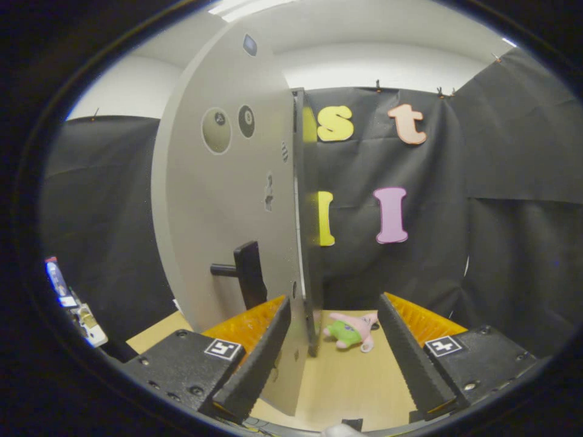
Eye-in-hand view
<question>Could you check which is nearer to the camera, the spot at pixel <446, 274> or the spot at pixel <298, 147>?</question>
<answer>the spot at pixel <298, 147></answer>
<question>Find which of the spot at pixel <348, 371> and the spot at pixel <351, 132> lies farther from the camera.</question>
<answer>the spot at pixel <351, 132></answer>
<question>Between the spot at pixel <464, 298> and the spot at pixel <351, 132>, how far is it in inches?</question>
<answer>around 50.2 inches</answer>
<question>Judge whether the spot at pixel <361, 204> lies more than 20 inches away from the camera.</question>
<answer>yes</answer>
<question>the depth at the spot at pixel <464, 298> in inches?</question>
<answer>around 27.9 inches</answer>
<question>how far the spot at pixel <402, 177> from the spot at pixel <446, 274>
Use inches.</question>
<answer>around 26.3 inches</answer>
